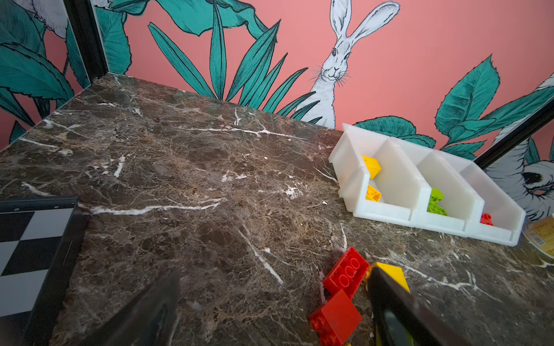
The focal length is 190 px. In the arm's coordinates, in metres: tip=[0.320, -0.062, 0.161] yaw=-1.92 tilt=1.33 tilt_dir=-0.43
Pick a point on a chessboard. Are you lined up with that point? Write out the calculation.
Chessboard: pixel (43, 224)
Spot straight below the gripper: (227, 339)
Offset right in the picture ≈ -0.183 m
Offset up in the picture ≈ 0.063 m
Picture right, in the arm's axes = (cos(yaw), sin(yaw)) = (cos(-1.92), sin(-1.92)) = (-0.342, -0.940)
Picture up, in the arm's axes = (-sin(yaw), cos(yaw)) = (0.940, -0.342)
Move = offset right × picture right + offset up × picture up = -0.183 × (-0.342, -0.940) + 0.063 × (0.940, -0.342) = (0.122, 0.150) m
New position = tip + move = (0.320, -0.062) + (0.122, 0.150) = (0.442, 0.088) m
Distance to move = √(0.122² + 0.150²) = 0.193 m
Lined up (within 0.02 m)? 0.193 ≥ 0.02, so no
